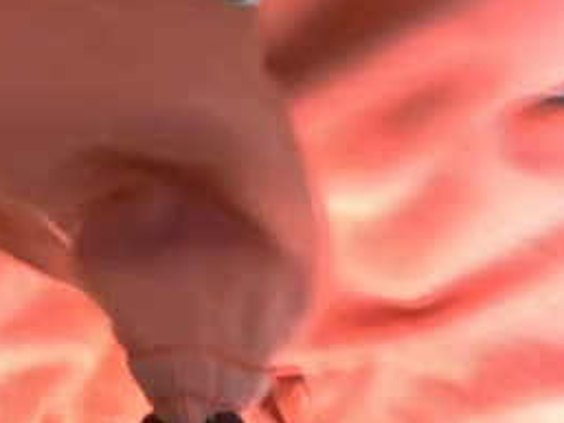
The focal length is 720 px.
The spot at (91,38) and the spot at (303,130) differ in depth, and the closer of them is the spot at (91,38).
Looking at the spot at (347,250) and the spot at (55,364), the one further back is the spot at (347,250).
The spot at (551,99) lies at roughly 18.5 centimetres from the camera.
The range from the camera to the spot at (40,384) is 16.8 centimetres.
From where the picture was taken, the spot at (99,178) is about 13.1 centimetres away.
